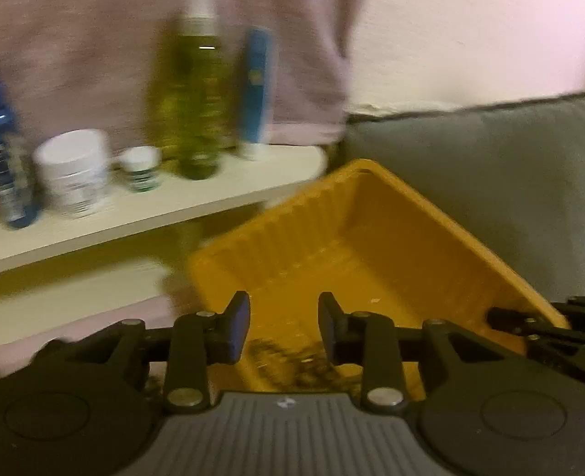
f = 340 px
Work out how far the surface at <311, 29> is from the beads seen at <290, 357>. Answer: Around 32.0cm.
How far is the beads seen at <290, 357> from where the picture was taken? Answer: Its depth is about 28.2cm.
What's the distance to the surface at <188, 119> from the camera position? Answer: Approximately 27.1cm.
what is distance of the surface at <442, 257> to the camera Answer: 29.1cm, roughly.
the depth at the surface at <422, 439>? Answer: That's 5.0cm.
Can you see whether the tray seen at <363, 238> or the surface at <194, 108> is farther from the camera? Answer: The tray seen at <363, 238> is further away.
